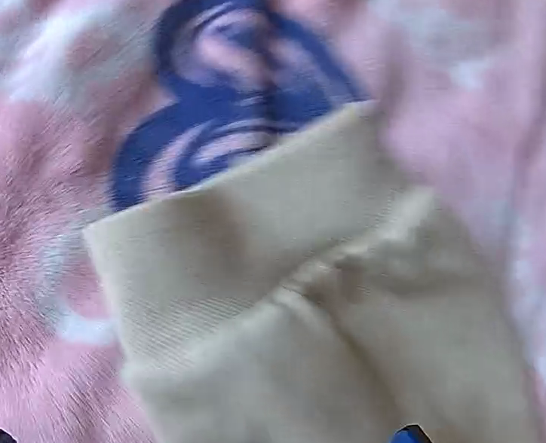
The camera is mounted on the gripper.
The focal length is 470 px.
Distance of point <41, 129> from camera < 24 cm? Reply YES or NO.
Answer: YES
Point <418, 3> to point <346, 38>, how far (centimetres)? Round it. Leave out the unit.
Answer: 6
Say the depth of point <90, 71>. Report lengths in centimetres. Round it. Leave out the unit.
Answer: 15
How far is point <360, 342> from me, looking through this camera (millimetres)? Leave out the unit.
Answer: 174
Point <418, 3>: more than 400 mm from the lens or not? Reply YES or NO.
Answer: NO
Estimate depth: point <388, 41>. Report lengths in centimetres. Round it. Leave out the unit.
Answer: 20
